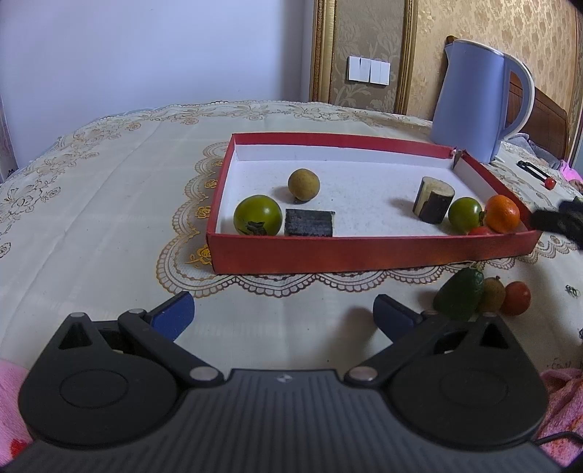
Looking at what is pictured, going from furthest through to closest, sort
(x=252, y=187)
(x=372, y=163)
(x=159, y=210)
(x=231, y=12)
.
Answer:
1. (x=231, y=12)
2. (x=372, y=163)
3. (x=252, y=187)
4. (x=159, y=210)

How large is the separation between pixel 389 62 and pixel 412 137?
0.550 m

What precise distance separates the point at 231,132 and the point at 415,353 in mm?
405

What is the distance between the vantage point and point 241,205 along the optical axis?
0.181 metres

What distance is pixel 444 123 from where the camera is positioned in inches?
16.53

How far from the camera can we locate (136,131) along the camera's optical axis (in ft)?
1.396

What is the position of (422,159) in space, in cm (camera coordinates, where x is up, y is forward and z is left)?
(9.5, 32.2, -18.4)

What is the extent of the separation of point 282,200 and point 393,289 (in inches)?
4.85

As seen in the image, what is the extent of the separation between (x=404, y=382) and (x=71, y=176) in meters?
0.413

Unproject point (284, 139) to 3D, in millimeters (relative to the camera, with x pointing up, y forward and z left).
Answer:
(103, 299, 1)

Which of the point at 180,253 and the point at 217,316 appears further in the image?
the point at 180,253

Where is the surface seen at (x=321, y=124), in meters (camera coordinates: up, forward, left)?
(0.187, 0.457, -0.067)

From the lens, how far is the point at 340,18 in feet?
2.188

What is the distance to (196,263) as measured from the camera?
0.581ft

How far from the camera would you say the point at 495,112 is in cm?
34.7

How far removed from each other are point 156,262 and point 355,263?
0.136m

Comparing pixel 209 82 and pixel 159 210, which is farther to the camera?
pixel 209 82

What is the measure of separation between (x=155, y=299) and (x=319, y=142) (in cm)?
24.4

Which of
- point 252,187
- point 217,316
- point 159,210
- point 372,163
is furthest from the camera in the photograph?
point 372,163

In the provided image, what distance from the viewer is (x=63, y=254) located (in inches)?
6.76

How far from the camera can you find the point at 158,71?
71.1cm

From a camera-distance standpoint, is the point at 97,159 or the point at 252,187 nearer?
the point at 252,187

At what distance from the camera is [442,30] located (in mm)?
758
